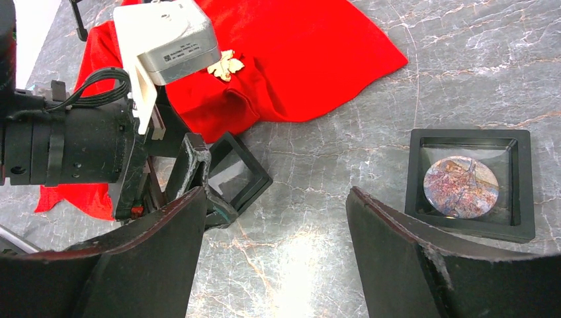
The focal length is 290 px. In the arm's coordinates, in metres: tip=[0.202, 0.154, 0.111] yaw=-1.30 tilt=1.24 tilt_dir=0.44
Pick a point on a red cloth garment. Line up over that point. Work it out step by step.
Red cloth garment: at (314, 51)
Going straight down, the gripper lands at: (332, 214)
Gap right in the image ≈ -0.007 m
Gap up in the image ≈ 0.159 m
Image right, in the arm's axes = (cos(yaw), sin(yaw)) = (cos(-1.30), sin(-1.30)) = (0.267, -0.964)
Image up, in the arm's axes = (-sin(yaw), cos(yaw)) = (0.964, 0.267)
Move = gap right × image right + gap up × image up = -0.007 × (0.267, -0.964) + 0.159 × (0.964, 0.267) = (0.151, 0.049) m
New position = tip + move = (0.202, 0.154) + (0.151, 0.049) = (0.353, 0.203) m
Length of the move = √(0.151² + 0.049²) = 0.159 m
Lined up to begin with (within 0.02 m)? 0.159 ≥ 0.02, so no
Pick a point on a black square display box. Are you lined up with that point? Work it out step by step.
Black square display box: at (495, 146)
Going straight down, the gripper lands at: (332, 214)
Gap right in the image ≈ 0.121 m
Gap up in the image ≈ 0.041 m
Image right, in the arm's axes = (cos(yaw), sin(yaw)) = (cos(-1.30), sin(-1.30)) = (0.267, -0.964)
Image up, in the arm's axes = (-sin(yaw), cos(yaw)) = (0.964, 0.267)
Move = gap right × image right + gap up × image up = 0.121 × (0.267, -0.964) + 0.041 × (0.964, 0.267) = (0.072, -0.106) m
New position = tip + move = (0.202, 0.154) + (0.072, -0.106) = (0.274, 0.048) m
Length of the move = √(0.072² + (-0.106)²) = 0.128 m
Lined up (within 0.02 m)? 0.128 ≥ 0.02, so no
